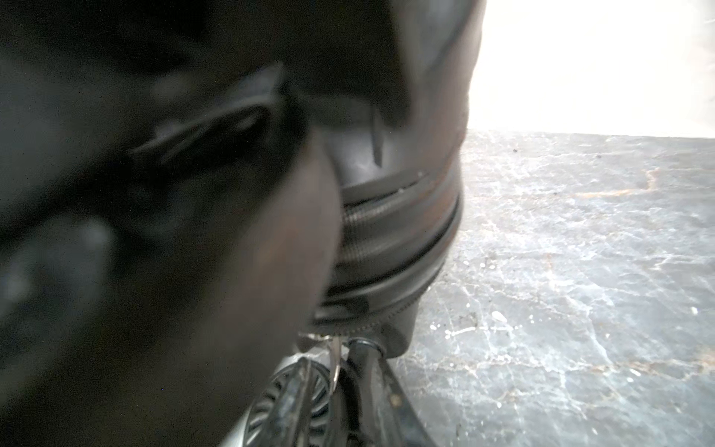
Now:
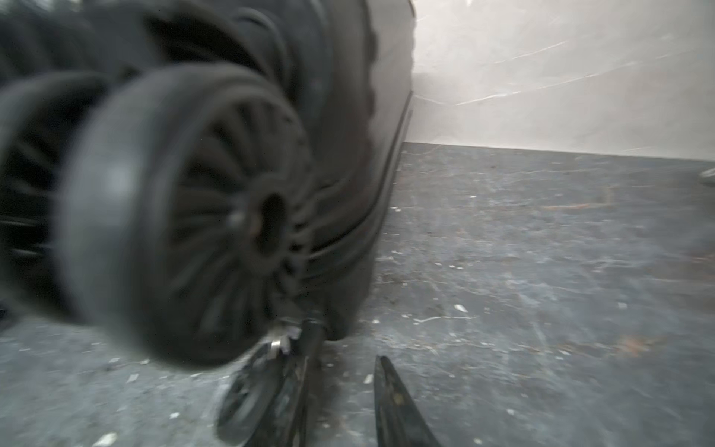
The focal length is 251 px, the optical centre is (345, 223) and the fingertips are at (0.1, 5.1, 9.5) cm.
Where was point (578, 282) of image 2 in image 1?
[636, 282]
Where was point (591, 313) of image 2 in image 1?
[658, 320]
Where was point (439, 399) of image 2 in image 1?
[488, 436]
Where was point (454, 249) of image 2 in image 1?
[482, 244]
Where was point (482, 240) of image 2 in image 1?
[514, 233]
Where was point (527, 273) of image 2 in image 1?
[572, 272]
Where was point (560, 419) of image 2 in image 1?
out of view
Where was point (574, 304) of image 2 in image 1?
[635, 310]
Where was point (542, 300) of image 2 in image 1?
[596, 305]
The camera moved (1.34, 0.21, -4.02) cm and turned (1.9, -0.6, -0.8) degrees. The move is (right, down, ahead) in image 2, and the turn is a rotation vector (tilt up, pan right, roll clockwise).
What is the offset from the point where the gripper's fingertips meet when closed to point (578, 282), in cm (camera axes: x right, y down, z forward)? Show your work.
Match in image 1: (636, 282)
Lens distortion: small
Without the rotation = (636, 282) rotated by (-1.9, 0.6, 0.8) degrees = (644, 296)
Shift in x = 644 - 578 = 66 px
Pixels from centre = 644 - 345 = 299 px
Depth = (focal length * move right - pixels from centre * move ahead) / shift = (251 * 1.34 - 299 * (-4.02)) / 66 = (336.34 - (-1201.98)) / 66 = 1538.32 / 66 = 23.3 cm
Right of the camera ~ 21.8 cm
Down from the camera ~ 5.1 cm
From the fingertips = (right, down, depth) - fingertips = (21.8, 5.1, 23.3) - (0.1, 5.1, 9.5) = (21.7, 0.0, 13.8) cm
Would closing now pinch that exact spot? no
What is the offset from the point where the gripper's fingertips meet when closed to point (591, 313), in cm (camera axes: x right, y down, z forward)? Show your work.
Match in image 1: (658, 320)
Lens distortion: small
Without the rotation = (658, 320) rotated by (-1.9, 0.6, 0.8) degrees = (668, 336)
Shift in x = 668 - 591 = 77 px
Pixels from centre = 668 - 345 = 323 px
Depth = (focal length * move right - pixels from centre * move ahead) / shift = (251 * 1.34 - 323 * (-4.02)) / 77 = (336.34 - (-1298.46)) / 77 = 1634.8 / 77 = 21.2 cm
Right of the camera ~ 20.9 cm
Down from the camera ~ 7.1 cm
From the fingertips = (right, down, depth) - fingertips = (20.9, 7.1, 21.2) - (0.1, 5.1, 9.5) = (20.8, 2.0, 11.7) cm
Would closing now pinch that exact spot? no
